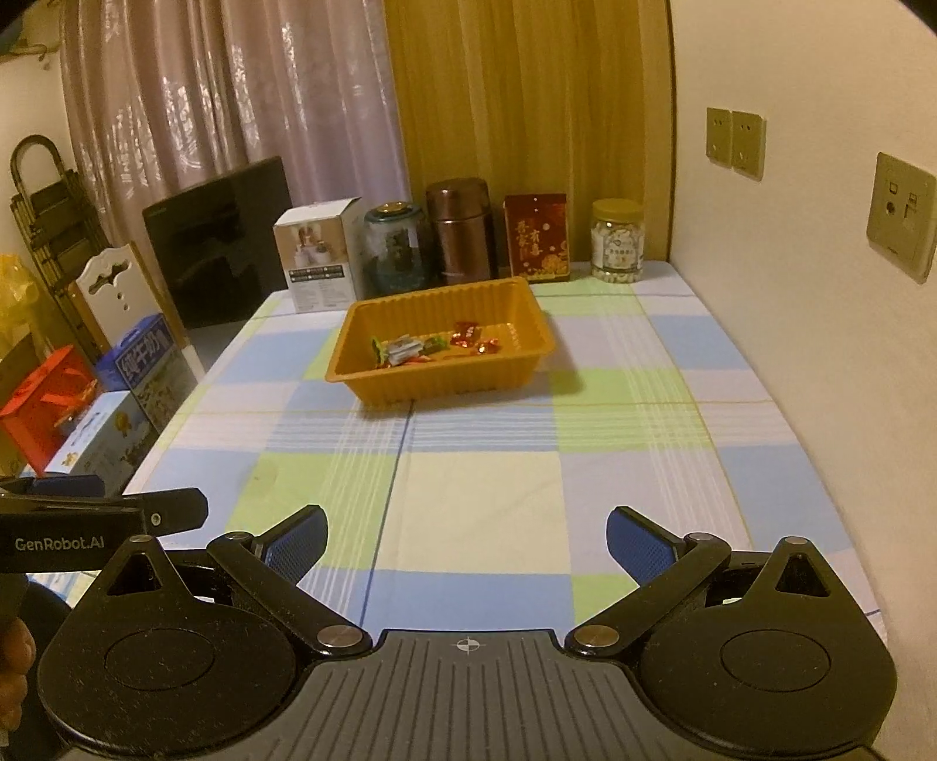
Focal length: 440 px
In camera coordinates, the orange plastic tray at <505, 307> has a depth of 665 millimeters.
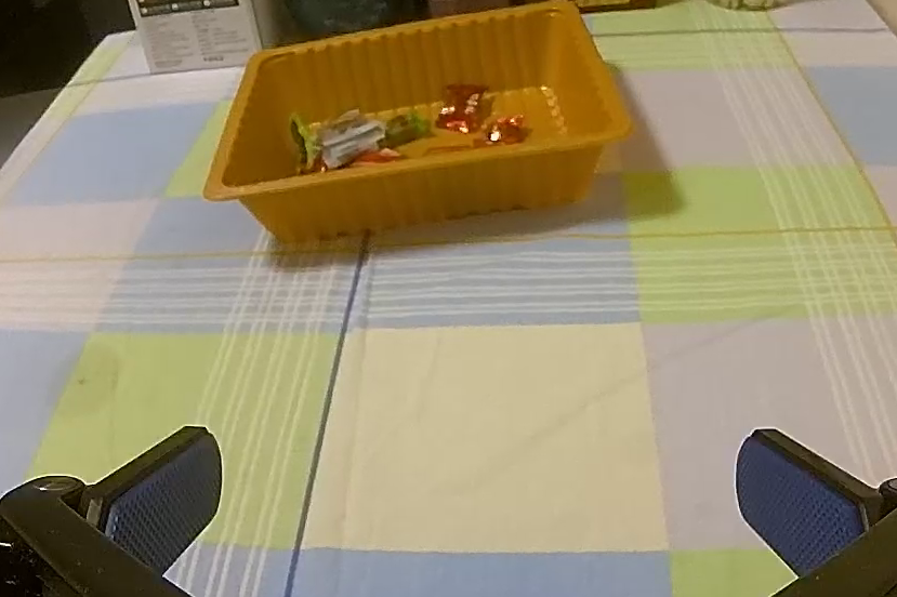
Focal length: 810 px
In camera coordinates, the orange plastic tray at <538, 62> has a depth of 664 millimeters.
